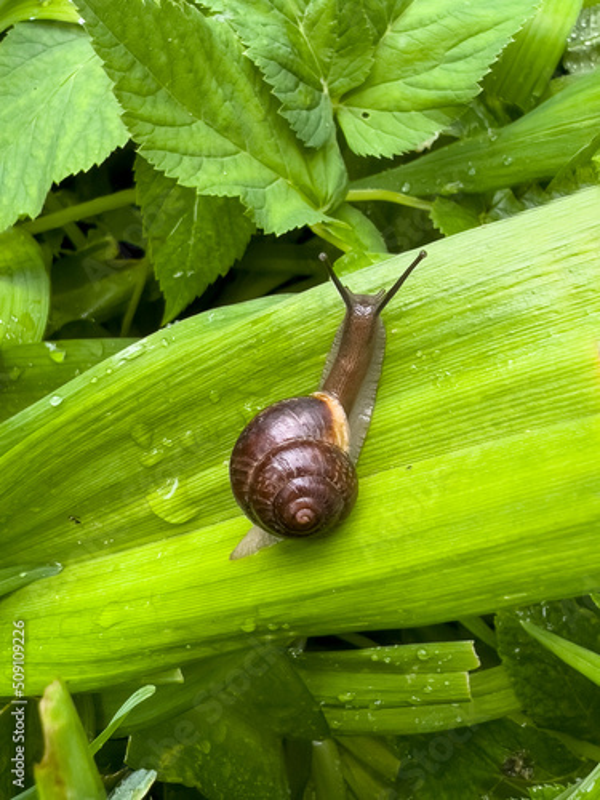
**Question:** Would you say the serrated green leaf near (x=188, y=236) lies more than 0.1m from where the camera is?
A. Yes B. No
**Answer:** A

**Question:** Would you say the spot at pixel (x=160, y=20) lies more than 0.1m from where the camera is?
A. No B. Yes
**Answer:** B

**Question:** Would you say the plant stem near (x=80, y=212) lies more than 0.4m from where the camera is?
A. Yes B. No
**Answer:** B

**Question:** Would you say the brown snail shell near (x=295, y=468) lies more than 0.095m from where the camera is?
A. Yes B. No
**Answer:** A

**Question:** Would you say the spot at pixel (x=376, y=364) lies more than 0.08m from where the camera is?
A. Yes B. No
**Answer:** A

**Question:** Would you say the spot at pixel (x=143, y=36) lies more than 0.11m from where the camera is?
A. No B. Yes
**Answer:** B

